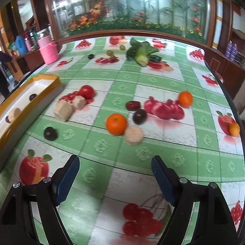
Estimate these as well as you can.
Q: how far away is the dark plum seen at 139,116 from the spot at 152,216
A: The real-world distance between the spot at 152,216 and the dark plum seen at 139,116 is approximately 15.4 cm.
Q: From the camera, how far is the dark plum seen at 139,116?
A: From where the picture was taken, the dark plum seen at 139,116 is about 19.0 cm away.
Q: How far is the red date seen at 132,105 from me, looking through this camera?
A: The red date seen at 132,105 has a depth from the camera of 21.4 cm.
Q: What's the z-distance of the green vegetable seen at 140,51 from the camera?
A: From the viewpoint of this photo, the green vegetable seen at 140,51 is 31.8 cm away.
